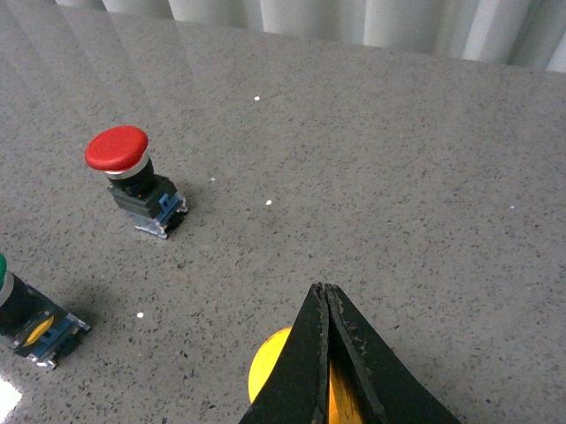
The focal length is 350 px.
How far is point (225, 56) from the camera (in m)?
0.431
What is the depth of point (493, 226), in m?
0.238
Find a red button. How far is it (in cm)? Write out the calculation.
Pixel: (117, 149)
Edges: (85, 154), (147, 144)
Span in pixels = √((147 − 85)² + (154 − 144)²) = 63 px
True span ≈ 3.7 cm
Distance = focal length × true span ÷ span in pixels = 350 × 3.7 ÷ 63 = 20.6 cm
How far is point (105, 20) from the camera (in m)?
0.547
